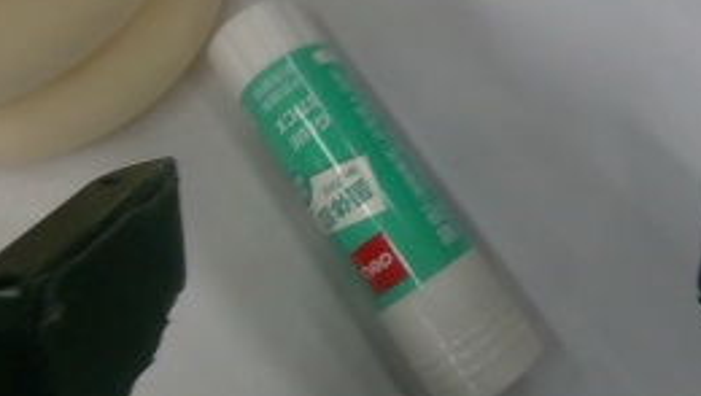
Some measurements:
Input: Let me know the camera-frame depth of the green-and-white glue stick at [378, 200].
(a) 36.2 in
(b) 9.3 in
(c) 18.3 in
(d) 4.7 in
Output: d
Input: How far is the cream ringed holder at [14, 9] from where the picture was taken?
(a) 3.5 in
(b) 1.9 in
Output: a
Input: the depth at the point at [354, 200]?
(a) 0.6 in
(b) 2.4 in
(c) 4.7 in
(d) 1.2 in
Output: c
